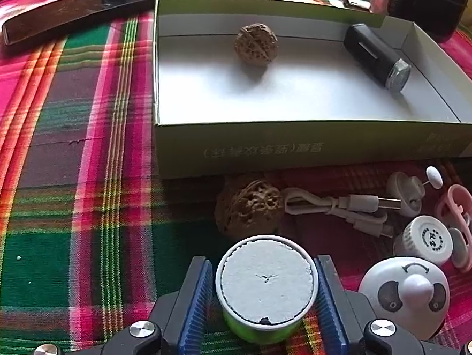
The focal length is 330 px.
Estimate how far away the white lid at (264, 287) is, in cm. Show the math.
True size ~ 3.3 cm
Edges: (221, 258), (305, 316)
Apparent size = sqrt((305 - 221)**2 + (316 - 258)**2) = 102 px
Distance from the camera = focal length * true size / apparent size = 330 * 3.3 / 102 = 10.7 cm
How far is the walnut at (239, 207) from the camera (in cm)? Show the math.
True size ~ 3.0 cm
Edges: (213, 212), (283, 200)
Apparent size = sqrt((283 - 213)**2 + (212 - 200)**2) = 71 px
Distance from the camera = focal length * true size / apparent size = 330 * 3.0 / 71 = 13.9 cm
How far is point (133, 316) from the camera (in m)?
0.12
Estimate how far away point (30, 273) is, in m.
0.12
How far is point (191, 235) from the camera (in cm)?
14.4
